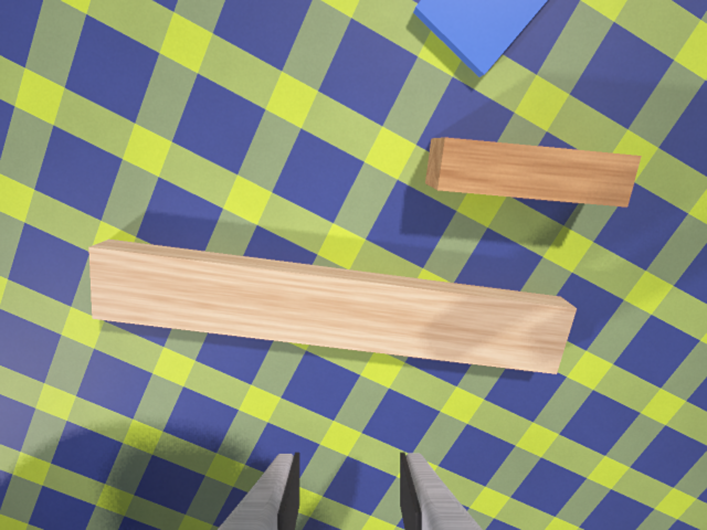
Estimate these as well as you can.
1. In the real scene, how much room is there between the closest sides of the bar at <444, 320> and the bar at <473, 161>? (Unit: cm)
3.8
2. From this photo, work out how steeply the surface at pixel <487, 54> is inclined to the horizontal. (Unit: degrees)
0
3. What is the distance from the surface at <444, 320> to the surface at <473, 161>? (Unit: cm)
6.1
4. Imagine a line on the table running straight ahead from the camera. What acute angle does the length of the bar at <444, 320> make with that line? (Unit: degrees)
82
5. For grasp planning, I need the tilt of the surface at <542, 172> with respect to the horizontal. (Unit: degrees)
0
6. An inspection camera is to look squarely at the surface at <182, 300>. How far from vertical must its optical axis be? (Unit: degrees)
0
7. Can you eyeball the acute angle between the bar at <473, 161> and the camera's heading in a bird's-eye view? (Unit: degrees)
84
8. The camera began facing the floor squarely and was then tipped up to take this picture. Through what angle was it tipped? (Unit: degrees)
16
